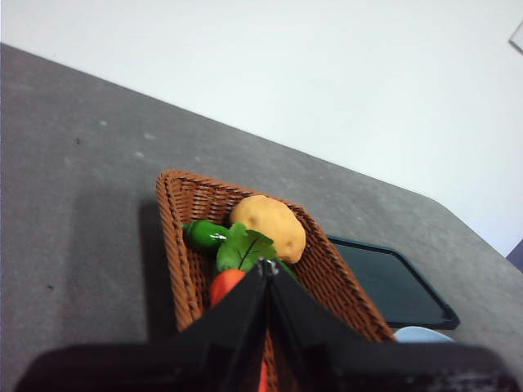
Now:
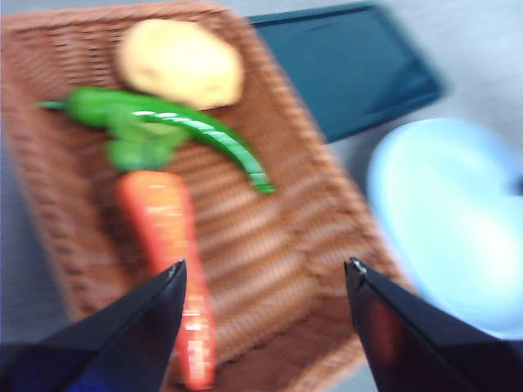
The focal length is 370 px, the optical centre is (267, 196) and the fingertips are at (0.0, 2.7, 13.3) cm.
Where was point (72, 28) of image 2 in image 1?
[210, 188]
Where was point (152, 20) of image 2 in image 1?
[259, 195]
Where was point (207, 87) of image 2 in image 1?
[286, 241]
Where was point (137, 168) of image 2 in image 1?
[231, 269]
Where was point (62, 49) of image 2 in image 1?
[198, 198]
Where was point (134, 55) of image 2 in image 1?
[244, 208]
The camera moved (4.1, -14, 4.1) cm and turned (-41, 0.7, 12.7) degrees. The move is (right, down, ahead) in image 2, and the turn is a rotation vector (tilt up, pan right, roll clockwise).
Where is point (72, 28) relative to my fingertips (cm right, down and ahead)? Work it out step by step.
Match in image 1: (210, 188)
Lens distortion: small
Corrected for the turn = (210, 188) rotated by (41, -0.7, -12.7) degrees = (148, -116)
Disparity in y = -116 − 28 = -144 px
Pixels from centre = -116 − 196 = -312 px
Depth = (focal length × move down − pixels from centre × move ahead) ÷ disparity = (370 × (-14) − (-312) × 4.1) ÷ (-144) = (-5180 − (-1279.2)) ÷ (-144) = -3900.8 ÷ (-144) = 27.1 cm
Right of the camera = (x − centre x) × depth ÷ focal length = (72 − 267) × 27.1 ÷ 370 = -14.3 cm
Down from the camera = (y − centre y) × depth ÷ focal length = (28 − 196) × 27.1 ÷ 370 = -12.3 cm
From the fingertips = (right, down, depth) − fingertips = (-14.3, -12.3, 27.1) − (0.0, 2.7, 13.3) = (-14.3, -15.0, 13.8) cm
Between the fingers? no
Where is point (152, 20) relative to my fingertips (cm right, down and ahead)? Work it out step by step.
Match in image 1: (259, 195)
Lens distortion: small
Corrected for the turn = (259, 195) rotated by (41, -0.7, -12.7) degrees = (214, -121)
Disparity in y = -121 − 20 = -141 px
Pixels from centre = -121 − 196 = -317 px
Depth = (focal length × move down − pixels from centre × move ahead) ÷ disparity = (370 × (-14) − (-317) × 4.1) ÷ (-141) = (-5180 − (-1299.7)) ÷ (-141) = -3880.3 ÷ (-141) = 27.5 cm
Right of the camera = (x − centre x) × depth ÷ focal length = (152 − 267) × 27.5 ÷ 370 = -8.5 cm
Down from the camera = (y − centre y) × depth ÷ focal length = (20 − 196) × 27.5 ÷ 370 = -13.1 cm
From the fingertips = (right, down, depth) − fingertips = (-8.5, -13.1, 27.5) − (0.0, 2.7, 13.3) = (-8.5, -15.8, 14.2) cm
Between the fingers? no
